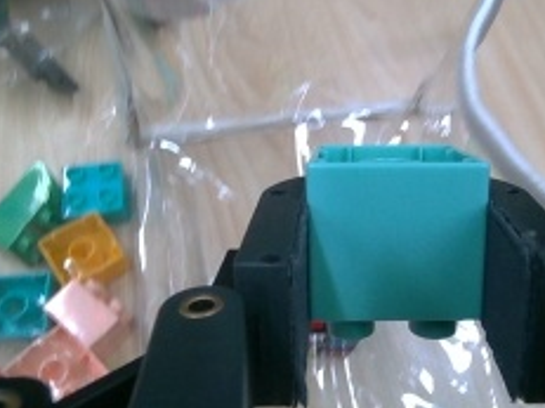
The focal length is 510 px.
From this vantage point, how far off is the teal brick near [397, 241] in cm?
The camera's distance to the teal brick near [397, 241] comes out to 8.9 centimeters.
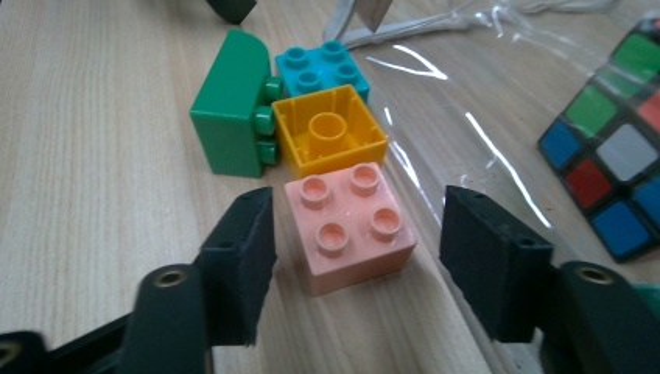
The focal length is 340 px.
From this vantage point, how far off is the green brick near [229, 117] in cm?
The camera's distance to the green brick near [229, 117] comes out to 10.6 centimeters.
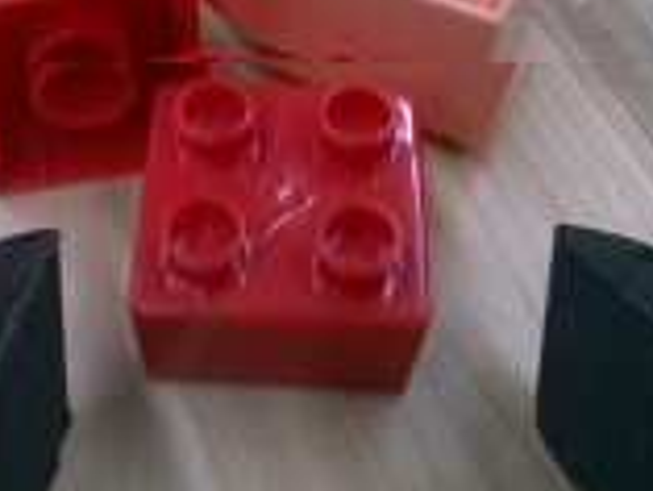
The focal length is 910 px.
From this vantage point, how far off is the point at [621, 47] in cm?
The camera's distance to the point at [621, 47] comes out to 13.8 centimeters.
